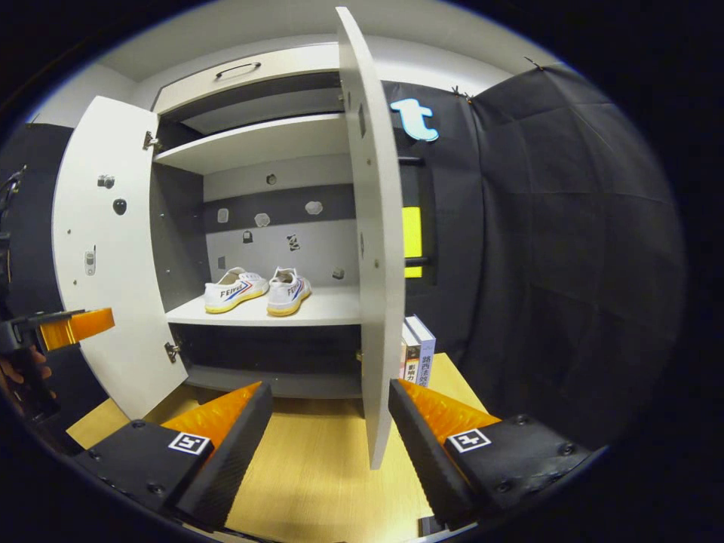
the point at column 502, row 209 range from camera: 84 cm
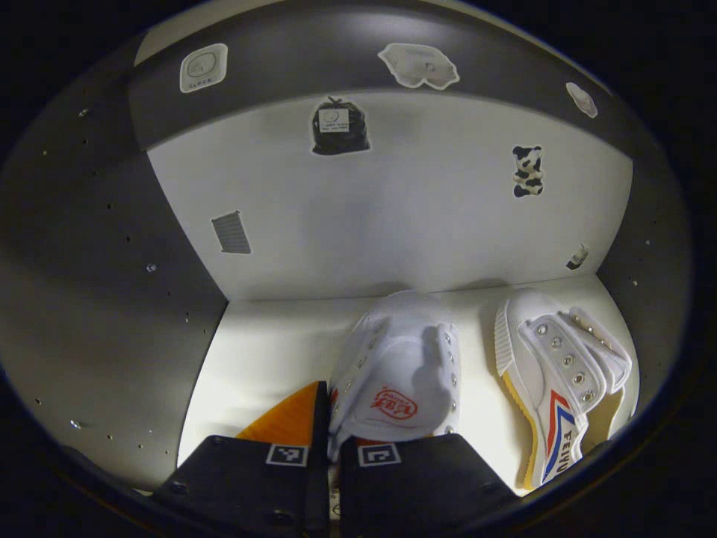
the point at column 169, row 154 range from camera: 12 cm
